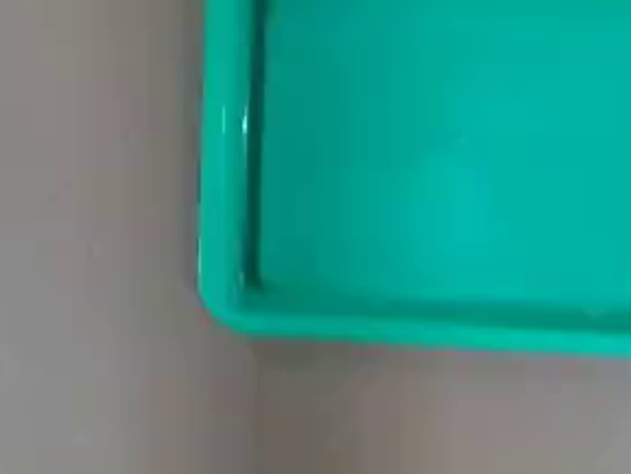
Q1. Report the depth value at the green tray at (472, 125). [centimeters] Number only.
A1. 55.5

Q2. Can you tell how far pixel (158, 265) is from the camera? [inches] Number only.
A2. 22.9

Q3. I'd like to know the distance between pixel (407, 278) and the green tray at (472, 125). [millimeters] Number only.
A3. 109

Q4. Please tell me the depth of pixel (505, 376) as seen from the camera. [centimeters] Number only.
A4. 56.3

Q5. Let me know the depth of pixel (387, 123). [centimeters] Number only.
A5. 56.0

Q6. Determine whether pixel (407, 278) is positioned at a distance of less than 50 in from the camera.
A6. yes

